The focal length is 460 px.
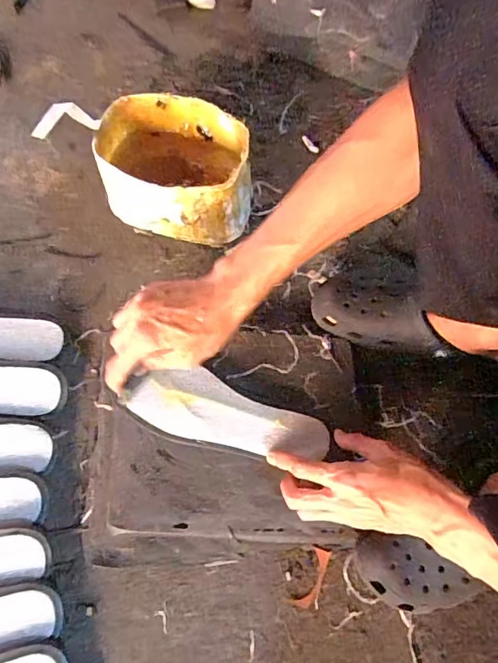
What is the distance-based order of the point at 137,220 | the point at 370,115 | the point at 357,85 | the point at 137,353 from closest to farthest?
the point at 370,115 < the point at 137,353 < the point at 137,220 < the point at 357,85

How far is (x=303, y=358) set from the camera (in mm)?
560

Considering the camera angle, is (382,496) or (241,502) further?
(241,502)

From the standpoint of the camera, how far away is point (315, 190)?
16.27 inches

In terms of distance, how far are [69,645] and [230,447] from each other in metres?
0.252

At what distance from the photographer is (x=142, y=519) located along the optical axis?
0.488 meters

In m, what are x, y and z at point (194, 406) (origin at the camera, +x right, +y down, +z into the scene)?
(-0.061, 0.085, 0.521)

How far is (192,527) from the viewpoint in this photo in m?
0.486

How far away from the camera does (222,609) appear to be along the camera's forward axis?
482 millimetres

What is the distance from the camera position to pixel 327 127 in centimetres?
75.0

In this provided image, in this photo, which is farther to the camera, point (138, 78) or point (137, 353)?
point (138, 78)

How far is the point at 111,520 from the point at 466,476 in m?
0.397

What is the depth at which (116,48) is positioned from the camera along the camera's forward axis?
0.818 m

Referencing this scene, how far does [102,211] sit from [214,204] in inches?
7.83

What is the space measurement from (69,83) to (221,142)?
35.3cm

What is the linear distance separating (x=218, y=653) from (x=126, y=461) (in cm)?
22.2

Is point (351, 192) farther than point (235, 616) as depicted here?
No

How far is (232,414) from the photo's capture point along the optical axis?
1.693 feet

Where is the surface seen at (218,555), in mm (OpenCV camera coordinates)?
(-34, 248, 499)

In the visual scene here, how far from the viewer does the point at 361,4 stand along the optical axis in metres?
0.733

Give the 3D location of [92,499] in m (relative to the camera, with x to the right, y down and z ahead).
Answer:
(-0.175, 0.189, 0.516)

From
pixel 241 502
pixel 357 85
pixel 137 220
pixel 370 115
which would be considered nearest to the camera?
pixel 370 115

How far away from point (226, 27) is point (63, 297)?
1.822ft
